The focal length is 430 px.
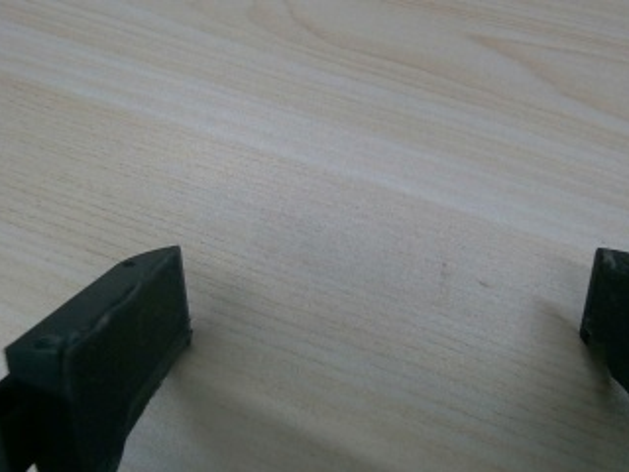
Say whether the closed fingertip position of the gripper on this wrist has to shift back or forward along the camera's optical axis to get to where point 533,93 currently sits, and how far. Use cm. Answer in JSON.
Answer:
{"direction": "forward", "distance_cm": 1.8}

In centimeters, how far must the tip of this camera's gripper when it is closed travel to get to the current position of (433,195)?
2.5

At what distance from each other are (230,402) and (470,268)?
64 mm

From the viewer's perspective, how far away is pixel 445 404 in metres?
0.090

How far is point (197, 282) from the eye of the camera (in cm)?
10.7

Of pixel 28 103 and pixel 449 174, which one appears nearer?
pixel 449 174

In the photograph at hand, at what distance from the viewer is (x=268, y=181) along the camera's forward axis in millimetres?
119

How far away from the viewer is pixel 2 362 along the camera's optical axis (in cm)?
10.0

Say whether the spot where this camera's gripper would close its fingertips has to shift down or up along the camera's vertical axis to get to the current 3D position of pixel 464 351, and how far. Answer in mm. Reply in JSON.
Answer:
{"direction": "down", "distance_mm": 18}

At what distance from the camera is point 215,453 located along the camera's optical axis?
0.292 feet

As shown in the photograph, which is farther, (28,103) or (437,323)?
(28,103)

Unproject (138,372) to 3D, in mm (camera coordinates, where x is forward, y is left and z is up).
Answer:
(72, 28, -22)

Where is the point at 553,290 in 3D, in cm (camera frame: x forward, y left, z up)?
(10.0, -5.8, -1.3)

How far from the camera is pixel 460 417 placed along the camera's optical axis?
88 mm

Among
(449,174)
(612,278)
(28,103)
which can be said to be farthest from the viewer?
(28,103)

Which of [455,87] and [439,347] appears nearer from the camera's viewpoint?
[439,347]

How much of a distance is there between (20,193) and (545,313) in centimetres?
14.1

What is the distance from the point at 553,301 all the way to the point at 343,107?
0.080 meters

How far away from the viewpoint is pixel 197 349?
9.9 cm

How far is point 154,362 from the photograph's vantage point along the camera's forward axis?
3.00 inches

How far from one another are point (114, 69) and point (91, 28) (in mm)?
25

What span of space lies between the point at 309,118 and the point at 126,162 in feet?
0.177

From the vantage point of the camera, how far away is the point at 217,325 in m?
0.101

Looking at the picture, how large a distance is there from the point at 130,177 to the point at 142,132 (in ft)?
0.054

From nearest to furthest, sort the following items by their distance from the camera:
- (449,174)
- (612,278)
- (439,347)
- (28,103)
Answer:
1. (612,278)
2. (439,347)
3. (449,174)
4. (28,103)

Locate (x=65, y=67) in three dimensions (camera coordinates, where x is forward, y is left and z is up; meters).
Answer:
(0.145, 0.081, 0.055)

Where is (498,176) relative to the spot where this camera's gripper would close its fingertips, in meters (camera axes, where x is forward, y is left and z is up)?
(0.005, -0.034, 0.025)
